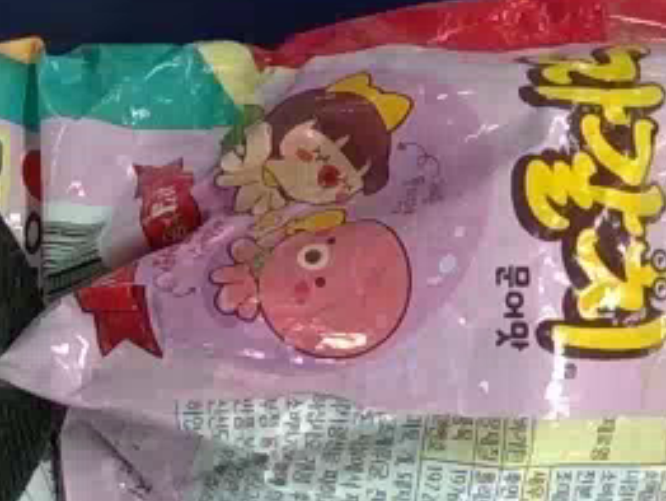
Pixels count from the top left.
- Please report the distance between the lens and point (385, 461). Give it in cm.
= 15
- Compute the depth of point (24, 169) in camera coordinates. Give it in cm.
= 19
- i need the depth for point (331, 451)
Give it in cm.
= 16
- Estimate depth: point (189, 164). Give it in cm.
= 19
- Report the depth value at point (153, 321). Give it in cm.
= 15
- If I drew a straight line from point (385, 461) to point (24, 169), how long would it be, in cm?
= 9
